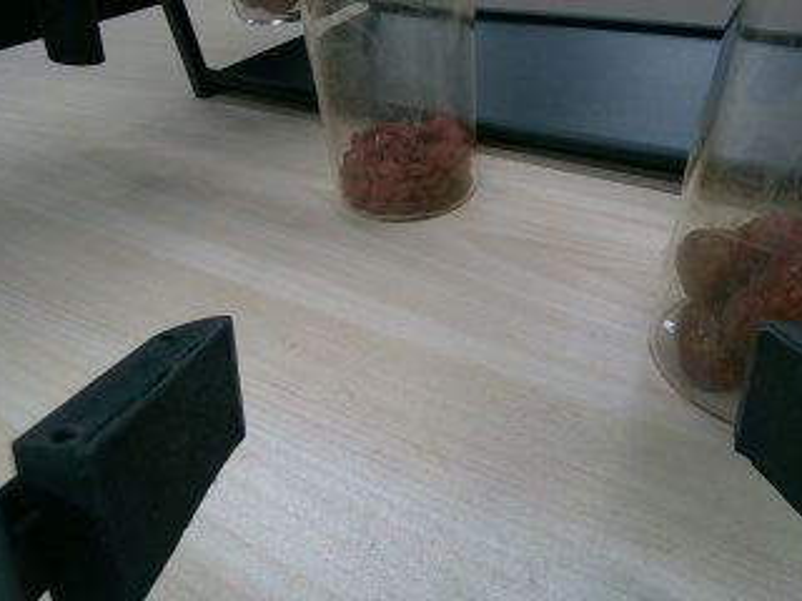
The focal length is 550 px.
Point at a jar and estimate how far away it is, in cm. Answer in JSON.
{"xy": [389, 46], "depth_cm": 19.4}
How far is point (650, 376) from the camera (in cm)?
16.3
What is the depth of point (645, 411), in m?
0.153
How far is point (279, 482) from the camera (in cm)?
14.3
